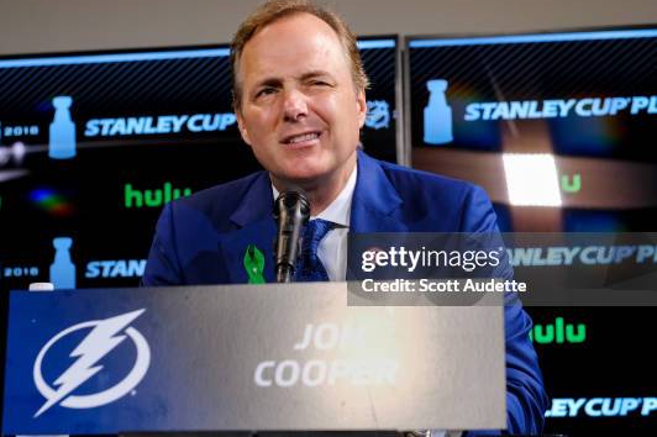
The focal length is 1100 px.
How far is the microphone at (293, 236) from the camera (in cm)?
153.3
